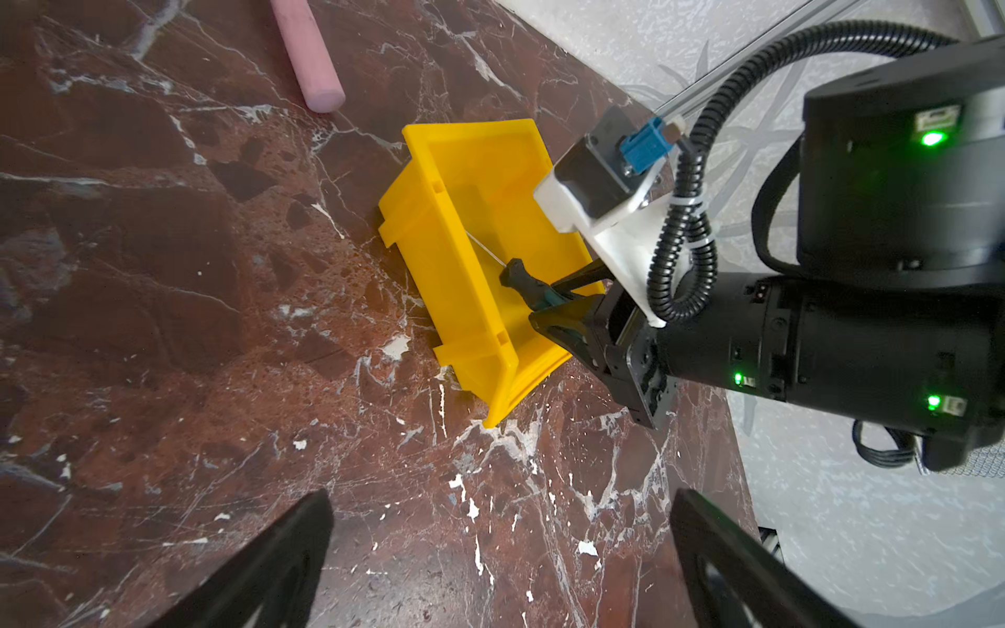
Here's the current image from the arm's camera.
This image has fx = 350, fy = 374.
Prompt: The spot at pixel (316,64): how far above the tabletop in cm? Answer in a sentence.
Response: Relative to the tabletop, the height of the spot at pixel (316,64) is 2.3 centimeters.

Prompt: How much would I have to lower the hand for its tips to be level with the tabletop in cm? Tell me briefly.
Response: The fingertips are 15.2 centimeters off the tabletop.

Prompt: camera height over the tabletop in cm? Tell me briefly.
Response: The lens's height over the tabletop is 23.5 centimeters.

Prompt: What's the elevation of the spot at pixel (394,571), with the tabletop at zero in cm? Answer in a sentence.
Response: Relative to the tabletop, the height of the spot at pixel (394,571) is 0.0 centimeters.

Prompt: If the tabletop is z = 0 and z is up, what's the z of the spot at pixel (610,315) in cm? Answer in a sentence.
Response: Relative to the tabletop, the height of the spot at pixel (610,315) is 12.9 centimeters.

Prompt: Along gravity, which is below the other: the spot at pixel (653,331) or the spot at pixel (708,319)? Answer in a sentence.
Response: Of the spot at pixel (653,331) and the spot at pixel (708,319), the spot at pixel (653,331) is lower.

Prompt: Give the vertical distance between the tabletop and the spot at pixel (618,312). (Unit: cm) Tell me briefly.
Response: The spot at pixel (618,312) is 13.0 centimeters above the tabletop.

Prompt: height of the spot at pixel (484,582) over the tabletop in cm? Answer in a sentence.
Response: Relative to the tabletop, the height of the spot at pixel (484,582) is 0.0 centimeters.

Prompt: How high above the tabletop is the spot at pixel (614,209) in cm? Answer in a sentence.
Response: Relative to the tabletop, the height of the spot at pixel (614,209) is 15.8 centimeters.

